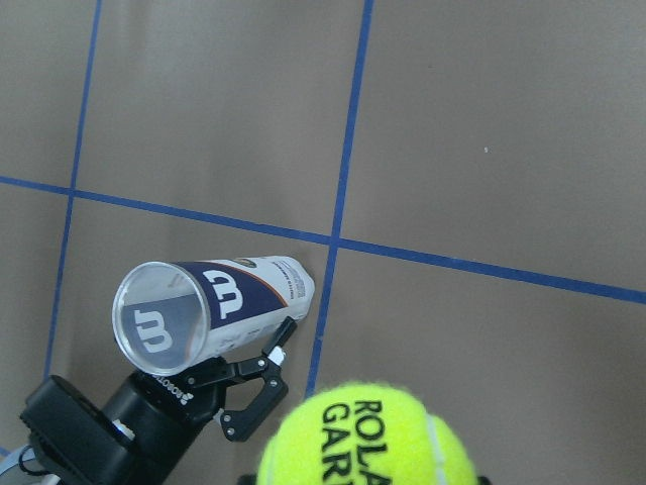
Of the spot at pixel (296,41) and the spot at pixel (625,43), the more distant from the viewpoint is the spot at pixel (296,41).
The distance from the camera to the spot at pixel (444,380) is 447mm.
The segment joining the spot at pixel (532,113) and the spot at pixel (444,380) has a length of 261mm.
